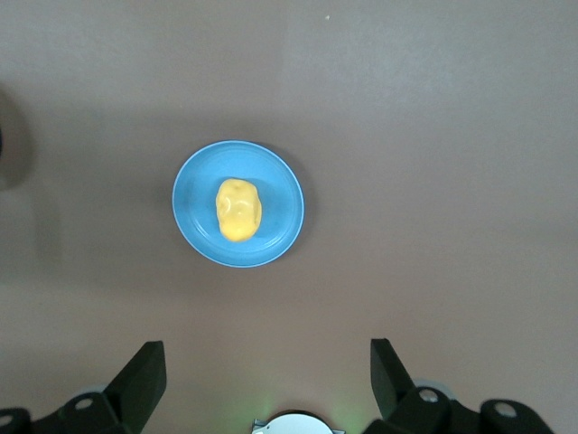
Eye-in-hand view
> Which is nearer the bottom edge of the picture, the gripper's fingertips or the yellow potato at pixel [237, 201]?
the gripper's fingertips
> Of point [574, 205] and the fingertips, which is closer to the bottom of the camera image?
the fingertips
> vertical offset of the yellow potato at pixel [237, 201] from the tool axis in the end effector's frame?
0.046 m up
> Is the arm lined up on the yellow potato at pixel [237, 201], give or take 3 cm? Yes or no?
no
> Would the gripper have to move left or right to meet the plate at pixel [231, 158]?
left
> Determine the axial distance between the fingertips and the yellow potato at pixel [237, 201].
about 0.333 m
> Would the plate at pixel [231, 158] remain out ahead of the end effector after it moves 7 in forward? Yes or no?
yes
